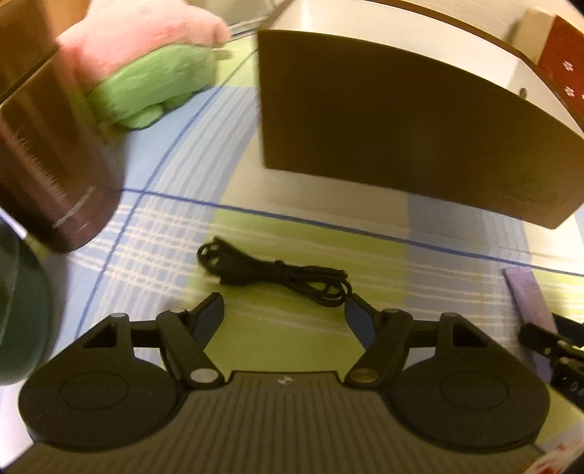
Answer this for the image: point [453, 173] closer to the camera than the dark cylindrical canister at [55, 164]? (yes/no)
=> No
what's the real distance point [410, 175] to the dark cylindrical canister at [55, 164]
=> 25.8 cm
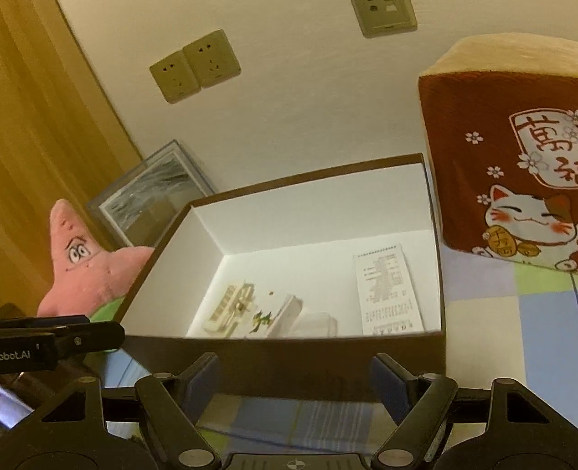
Answer this for the image: point [7, 234] closer to the camera than the checked cloth at [547, 327]? (yes/no)
=> No
what's the real distance the box at [287, 364] to point [482, 365]
=> 18.8 cm
